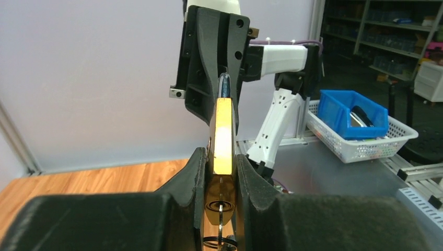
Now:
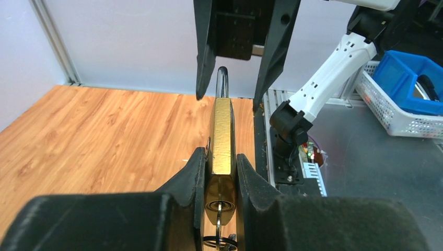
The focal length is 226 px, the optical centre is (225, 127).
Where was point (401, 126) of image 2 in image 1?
[350, 153]
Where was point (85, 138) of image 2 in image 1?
hidden
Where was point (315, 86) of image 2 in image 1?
[266, 136]
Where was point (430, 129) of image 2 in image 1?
[373, 152]
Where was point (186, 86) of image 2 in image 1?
[153, 155]
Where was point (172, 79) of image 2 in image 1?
[138, 149]
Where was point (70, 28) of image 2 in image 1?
[27, 120]
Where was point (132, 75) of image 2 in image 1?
[97, 152]
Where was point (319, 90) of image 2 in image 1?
[270, 139]
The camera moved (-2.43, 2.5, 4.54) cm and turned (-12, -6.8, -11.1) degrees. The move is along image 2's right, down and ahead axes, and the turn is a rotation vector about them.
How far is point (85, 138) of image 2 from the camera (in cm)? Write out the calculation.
In image 1: hidden, so can't triangulate
Depth by eye ≈ 61.6 cm
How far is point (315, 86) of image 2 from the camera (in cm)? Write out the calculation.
In image 1: (266, 136)
Lens distortion: small
With the camera's turn undone = (266, 136) rotated by (12, 6.8, 11.1) degrees = (297, 99)
Shift in x = 297 − 315 = -18 px
Pixels from centre = 297 − 225 = 72 px
Depth = (focal length × move right − pixels from centre × move ahead) ÷ shift = (226 × (-2.43) − 72 × 4.54) ÷ (-18) = (-549.18 − 326.88) ÷ (-18) = -876.06 ÷ (-18) = 48.7 cm
